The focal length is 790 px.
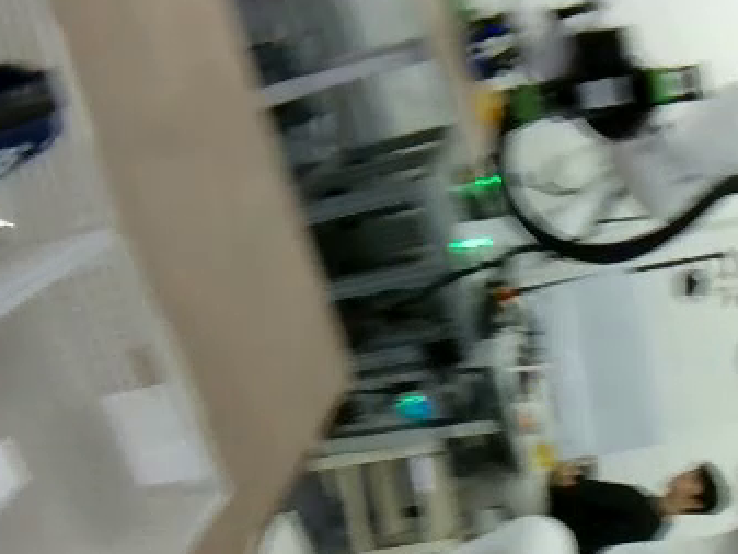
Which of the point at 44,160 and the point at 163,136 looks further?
the point at 163,136

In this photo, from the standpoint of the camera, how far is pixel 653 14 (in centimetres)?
364.2

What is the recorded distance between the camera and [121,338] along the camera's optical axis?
1.808ft

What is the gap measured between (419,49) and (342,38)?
1.799 m

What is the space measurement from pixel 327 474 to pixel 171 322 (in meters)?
2.434

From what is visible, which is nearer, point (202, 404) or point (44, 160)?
point (44, 160)

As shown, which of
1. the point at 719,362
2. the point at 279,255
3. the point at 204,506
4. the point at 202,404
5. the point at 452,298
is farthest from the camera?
the point at 719,362

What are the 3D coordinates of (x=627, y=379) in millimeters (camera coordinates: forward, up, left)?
(2600, -337, -882)

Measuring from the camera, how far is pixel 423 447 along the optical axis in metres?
2.882

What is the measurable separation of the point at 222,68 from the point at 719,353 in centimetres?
373.7

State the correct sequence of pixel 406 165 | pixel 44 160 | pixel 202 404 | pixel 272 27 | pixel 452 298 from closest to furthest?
pixel 44 160 < pixel 202 404 < pixel 452 298 < pixel 406 165 < pixel 272 27

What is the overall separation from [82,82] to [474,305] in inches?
83.79

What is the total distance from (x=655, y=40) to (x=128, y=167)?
3.594 meters

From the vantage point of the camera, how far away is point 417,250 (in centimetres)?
274.1

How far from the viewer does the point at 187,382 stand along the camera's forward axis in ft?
2.300

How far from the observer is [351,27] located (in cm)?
411.7

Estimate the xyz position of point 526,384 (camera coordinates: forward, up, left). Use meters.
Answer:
(2.731, -0.370, -0.553)

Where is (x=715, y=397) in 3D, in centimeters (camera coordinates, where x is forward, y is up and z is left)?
(406.5, -62.5, -190.7)

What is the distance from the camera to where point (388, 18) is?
404.3cm

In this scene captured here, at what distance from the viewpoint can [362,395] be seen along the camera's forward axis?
118.04 inches

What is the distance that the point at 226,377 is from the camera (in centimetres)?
76.8

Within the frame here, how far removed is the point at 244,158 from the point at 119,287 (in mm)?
396

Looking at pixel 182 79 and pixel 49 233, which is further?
pixel 182 79
